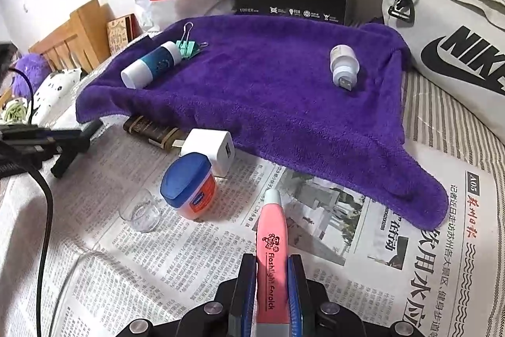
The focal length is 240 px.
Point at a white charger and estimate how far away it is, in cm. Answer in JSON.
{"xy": [215, 144], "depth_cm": 15.3}
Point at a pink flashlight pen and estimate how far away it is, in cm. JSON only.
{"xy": [272, 250], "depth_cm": 11.6}
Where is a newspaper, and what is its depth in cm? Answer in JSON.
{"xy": [108, 275], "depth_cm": 12.7}
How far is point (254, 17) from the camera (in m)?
0.269
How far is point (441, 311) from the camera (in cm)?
10.8
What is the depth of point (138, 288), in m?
0.124
